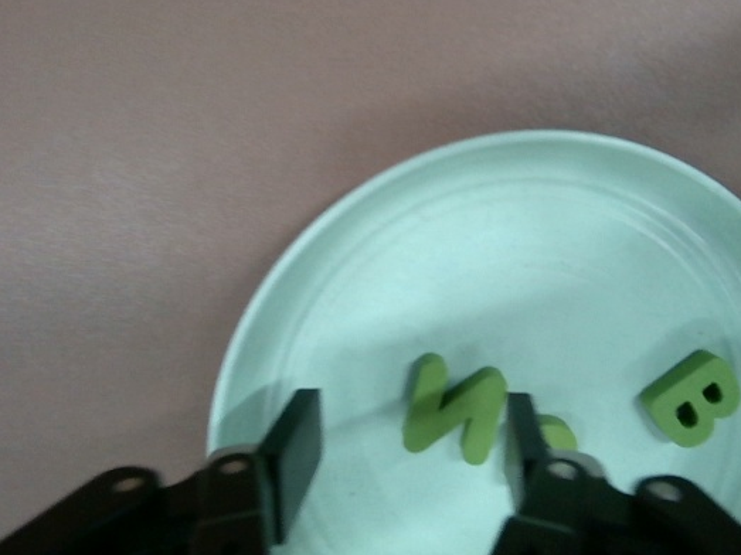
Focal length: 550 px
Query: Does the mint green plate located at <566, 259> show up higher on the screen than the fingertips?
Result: Yes.
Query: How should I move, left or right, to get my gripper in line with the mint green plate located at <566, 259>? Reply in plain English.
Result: Aligning the TCP with the mint green plate located at <566, 259> requires a shift to the right.
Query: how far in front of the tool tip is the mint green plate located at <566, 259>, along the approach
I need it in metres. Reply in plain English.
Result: Along where the gripper points, the separation between its tips and the mint green plate located at <566, 259> is 0.025m.
